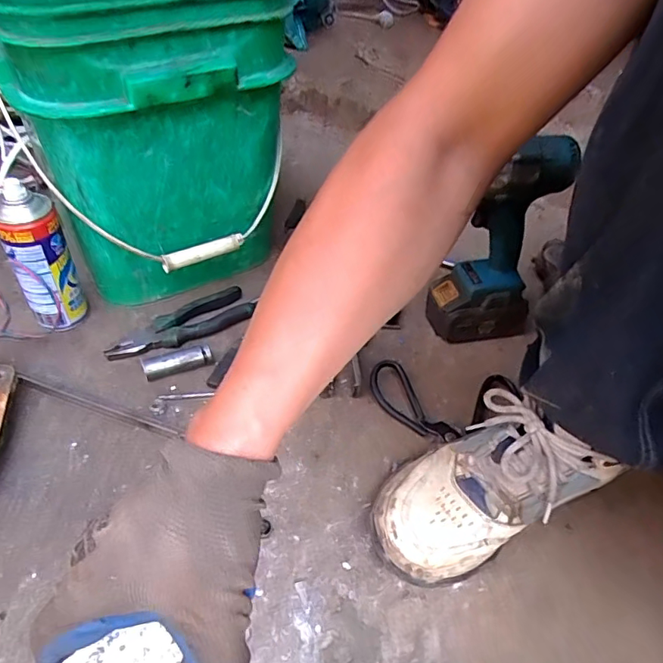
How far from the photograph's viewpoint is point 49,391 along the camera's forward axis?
54.4 centimetres

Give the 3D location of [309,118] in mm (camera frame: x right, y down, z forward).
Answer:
(-54, -468, 1126)

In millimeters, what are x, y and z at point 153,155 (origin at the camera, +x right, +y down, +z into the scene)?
(-197, -191, 540)

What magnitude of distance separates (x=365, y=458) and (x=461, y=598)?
6.16 inches

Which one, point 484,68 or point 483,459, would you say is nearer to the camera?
point 484,68

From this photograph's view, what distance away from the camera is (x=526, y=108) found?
265 mm

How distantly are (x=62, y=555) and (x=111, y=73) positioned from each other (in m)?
0.450

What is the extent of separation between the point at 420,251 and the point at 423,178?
39 mm

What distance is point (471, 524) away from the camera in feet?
1.380

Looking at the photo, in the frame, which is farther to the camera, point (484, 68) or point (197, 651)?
point (484, 68)

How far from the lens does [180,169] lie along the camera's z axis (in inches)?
22.49

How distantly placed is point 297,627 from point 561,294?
0.330m

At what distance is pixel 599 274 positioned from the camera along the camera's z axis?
0.265 m

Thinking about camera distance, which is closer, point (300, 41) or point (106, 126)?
point (106, 126)

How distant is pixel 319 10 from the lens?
4.292 ft

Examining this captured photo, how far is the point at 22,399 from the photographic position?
0.531 metres

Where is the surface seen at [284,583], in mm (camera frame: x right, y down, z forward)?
(-42, 223, 424)

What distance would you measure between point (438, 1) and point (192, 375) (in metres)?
1.414

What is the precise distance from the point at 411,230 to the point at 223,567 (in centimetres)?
19.4

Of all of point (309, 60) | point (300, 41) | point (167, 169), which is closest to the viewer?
point (167, 169)

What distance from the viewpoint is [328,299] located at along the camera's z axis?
10.48 inches

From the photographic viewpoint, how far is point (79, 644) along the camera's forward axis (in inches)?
7.89

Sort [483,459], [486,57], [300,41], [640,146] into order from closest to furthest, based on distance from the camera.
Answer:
[640,146]
[486,57]
[483,459]
[300,41]
